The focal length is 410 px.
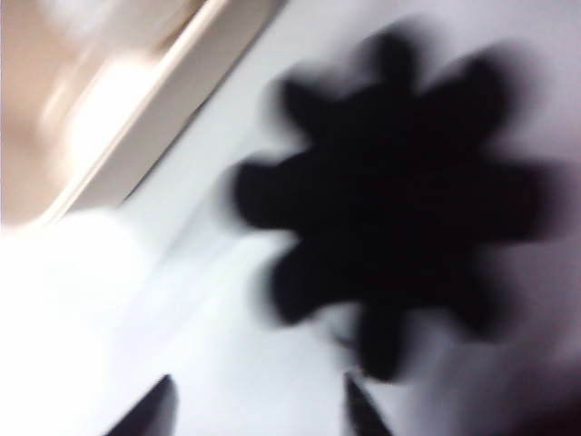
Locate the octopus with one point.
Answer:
(391,201)

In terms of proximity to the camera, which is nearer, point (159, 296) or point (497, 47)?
point (497, 47)

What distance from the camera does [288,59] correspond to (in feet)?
0.581

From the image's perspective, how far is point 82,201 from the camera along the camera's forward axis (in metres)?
0.157

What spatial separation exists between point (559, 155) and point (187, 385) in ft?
0.555

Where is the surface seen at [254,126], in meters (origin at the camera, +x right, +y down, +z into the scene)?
(-0.018, -0.039, 0.180)

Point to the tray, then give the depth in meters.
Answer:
(182, 91), 0.160 meters

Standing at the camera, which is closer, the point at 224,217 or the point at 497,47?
the point at 497,47

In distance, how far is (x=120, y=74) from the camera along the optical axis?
208 millimetres

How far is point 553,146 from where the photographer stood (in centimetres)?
13.9

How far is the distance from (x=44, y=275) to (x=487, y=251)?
0.694 feet

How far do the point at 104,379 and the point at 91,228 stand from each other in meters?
0.073

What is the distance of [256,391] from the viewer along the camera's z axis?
16.8 cm

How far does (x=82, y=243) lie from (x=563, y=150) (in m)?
0.212

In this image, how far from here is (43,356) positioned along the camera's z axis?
212 mm

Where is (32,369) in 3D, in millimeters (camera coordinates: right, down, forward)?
(-136, 79, 214)

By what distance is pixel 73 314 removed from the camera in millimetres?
207

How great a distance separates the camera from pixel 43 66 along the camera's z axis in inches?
8.28

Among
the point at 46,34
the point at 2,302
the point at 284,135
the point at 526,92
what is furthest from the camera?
the point at 2,302
